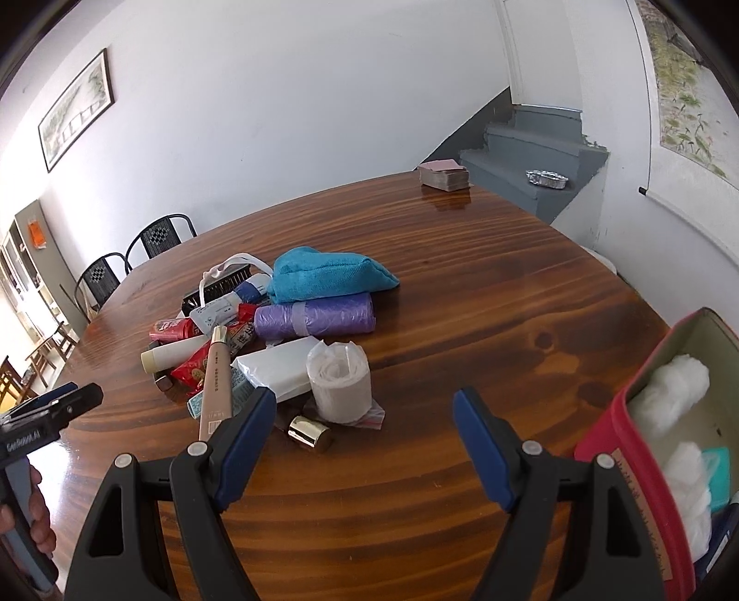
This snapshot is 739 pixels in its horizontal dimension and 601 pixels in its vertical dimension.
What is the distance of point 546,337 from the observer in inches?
7.76

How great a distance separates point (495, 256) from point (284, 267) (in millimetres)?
232

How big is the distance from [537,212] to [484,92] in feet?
3.650

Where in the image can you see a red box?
(646, 444)

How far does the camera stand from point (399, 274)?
1.007 ft

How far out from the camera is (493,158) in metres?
1.398

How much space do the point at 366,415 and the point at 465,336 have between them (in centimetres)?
10.2

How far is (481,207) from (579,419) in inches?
14.65

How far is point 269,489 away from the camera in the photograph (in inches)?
6.00

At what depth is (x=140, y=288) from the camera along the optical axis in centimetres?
51.0

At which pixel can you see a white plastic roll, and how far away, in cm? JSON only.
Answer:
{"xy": [341, 383], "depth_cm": 15.9}

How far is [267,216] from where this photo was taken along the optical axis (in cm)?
61.4

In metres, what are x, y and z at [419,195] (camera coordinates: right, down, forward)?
(0.106, -0.230, 0.504)

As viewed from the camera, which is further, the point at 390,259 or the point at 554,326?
the point at 390,259

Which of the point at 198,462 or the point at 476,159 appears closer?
the point at 198,462

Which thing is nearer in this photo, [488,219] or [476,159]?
[488,219]

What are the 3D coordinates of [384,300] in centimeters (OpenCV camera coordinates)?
(2.0, -1.5, 27.7)

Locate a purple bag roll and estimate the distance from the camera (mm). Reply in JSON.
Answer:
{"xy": [314, 318], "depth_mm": 239}

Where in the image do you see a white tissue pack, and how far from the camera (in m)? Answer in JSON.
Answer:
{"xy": [281, 368], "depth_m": 0.186}

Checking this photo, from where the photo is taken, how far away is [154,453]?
18.1cm

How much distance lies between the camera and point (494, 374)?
186mm
